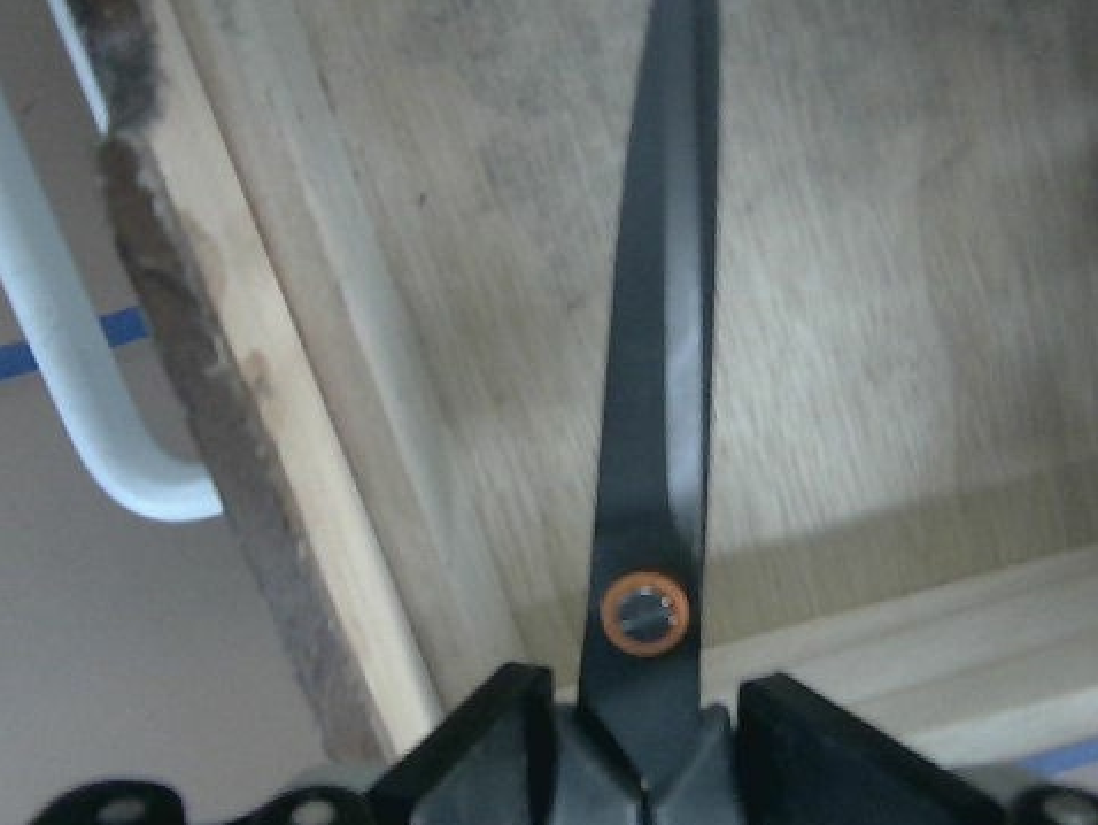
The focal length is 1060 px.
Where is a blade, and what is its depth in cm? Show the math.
Pixel: (658, 366)
Edges: (611, 333), (710, 337)
Apparent size = √((710 - 611)² + (337 - 333)²) = 99 px
Physical size ≈ 1.2 cm
Distance from the camera = focal length · physical size / apparent size = 1060 · 1.2 / 99 = 12.8 cm
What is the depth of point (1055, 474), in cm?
22.4
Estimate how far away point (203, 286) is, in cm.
15.3
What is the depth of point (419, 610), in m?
0.188
